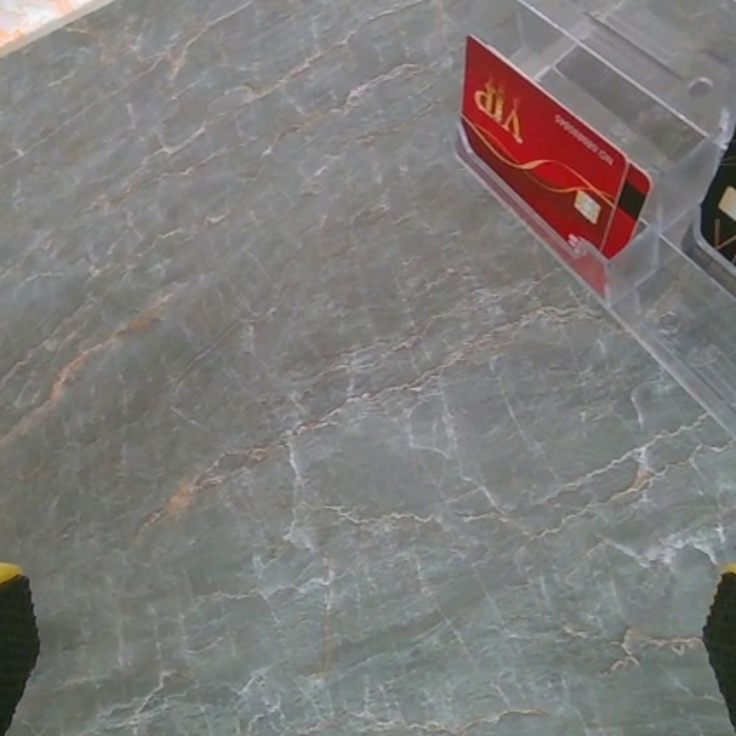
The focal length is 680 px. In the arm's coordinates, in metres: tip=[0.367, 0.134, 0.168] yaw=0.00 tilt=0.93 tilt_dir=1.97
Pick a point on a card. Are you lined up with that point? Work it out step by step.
Card: at (543, 152)
Where the gripper would land if lowered vertically: (592, 601)
Offset right in the image ≈ 0.009 m, after correcting for the viewing angle (in raw pixels, the point is left of the landing spot)
Offset up in the image ≈ 0.147 m
Image right, in the arm's axes = (cos(yaw), sin(yaw)) = (cos(0.00), sin(0.00)) = (1.000, 0.000)
Image up, in the arm's axes = (-sin(yaw), cos(yaw)) = (0.000, 1.000)
Move = offset right × image right + offset up × image up = 0.009 × (1.000, 0.000) + 0.147 × (0.000, 1.000) = (0.009, 0.147) m
New position = tip + move = (0.367, 0.134) + (0.009, 0.147) = (0.376, 0.281) m
Distance to move = √(0.009² + 0.147²) = 0.147 m
Lined up (within 0.02 m)? 0.147 ≥ 0.02, so no
